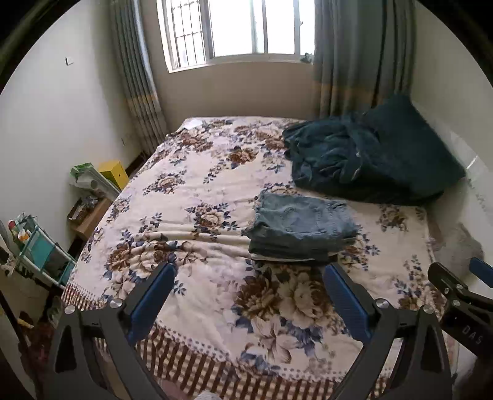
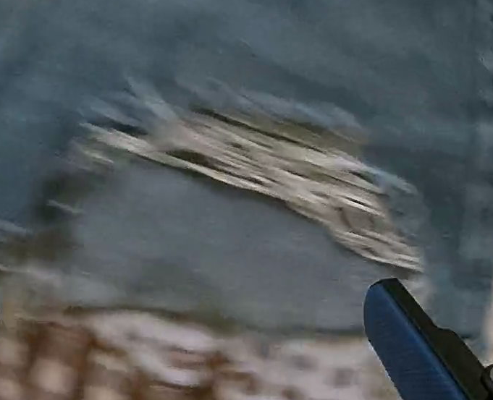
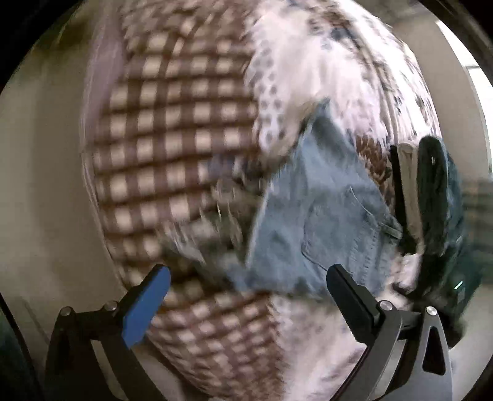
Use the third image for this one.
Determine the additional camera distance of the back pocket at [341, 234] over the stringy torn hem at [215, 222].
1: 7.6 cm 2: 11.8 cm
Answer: 1
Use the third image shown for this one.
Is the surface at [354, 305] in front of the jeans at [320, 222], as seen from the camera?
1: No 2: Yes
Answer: 2
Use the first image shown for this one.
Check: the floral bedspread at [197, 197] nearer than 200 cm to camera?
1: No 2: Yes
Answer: 2
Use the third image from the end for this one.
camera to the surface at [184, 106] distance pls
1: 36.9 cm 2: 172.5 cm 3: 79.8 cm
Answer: 2
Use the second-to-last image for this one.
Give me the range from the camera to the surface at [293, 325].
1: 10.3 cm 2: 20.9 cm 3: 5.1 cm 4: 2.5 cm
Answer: 2
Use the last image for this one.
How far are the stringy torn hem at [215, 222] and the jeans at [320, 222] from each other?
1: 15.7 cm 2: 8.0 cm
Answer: 1
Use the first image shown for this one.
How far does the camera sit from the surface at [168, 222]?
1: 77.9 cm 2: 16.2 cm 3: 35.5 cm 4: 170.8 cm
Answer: 1
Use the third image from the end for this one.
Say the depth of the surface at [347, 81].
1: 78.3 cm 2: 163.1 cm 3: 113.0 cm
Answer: 3
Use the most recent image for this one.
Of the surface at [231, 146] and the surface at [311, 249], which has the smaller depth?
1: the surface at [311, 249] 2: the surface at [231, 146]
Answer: 2
